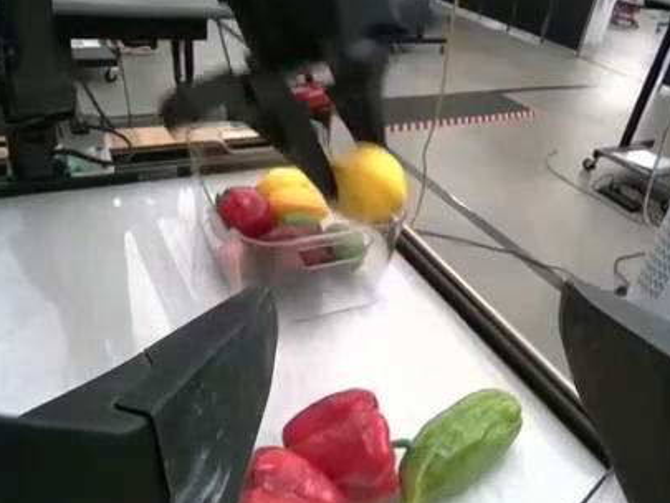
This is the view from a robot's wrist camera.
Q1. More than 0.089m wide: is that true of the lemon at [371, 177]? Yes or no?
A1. No

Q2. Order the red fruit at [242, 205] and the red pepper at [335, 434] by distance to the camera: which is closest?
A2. The red pepper

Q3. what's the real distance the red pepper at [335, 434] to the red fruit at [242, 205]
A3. 0.295m

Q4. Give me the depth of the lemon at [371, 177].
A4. 0.347m

